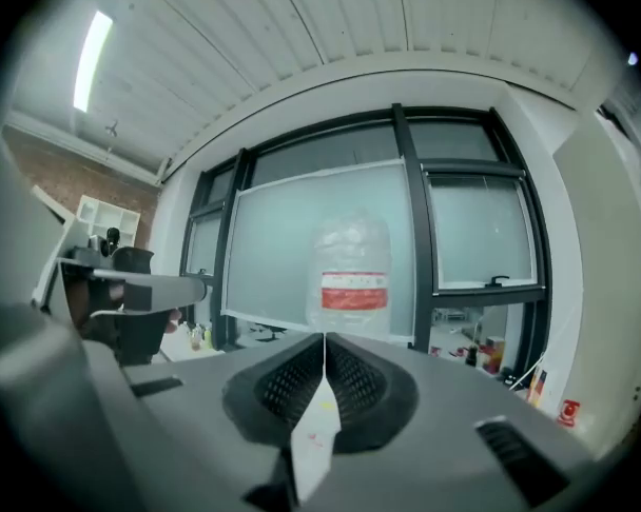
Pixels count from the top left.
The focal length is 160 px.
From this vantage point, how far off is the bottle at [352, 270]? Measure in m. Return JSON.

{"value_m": 0.395}

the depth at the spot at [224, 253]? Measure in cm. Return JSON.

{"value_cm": 139.7}

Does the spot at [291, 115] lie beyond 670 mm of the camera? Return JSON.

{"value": true}

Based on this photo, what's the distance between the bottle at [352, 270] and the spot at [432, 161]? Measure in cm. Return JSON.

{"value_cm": 97.0}

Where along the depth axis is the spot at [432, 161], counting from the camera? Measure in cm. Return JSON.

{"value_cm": 79.2}

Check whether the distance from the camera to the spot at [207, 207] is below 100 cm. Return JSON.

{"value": false}

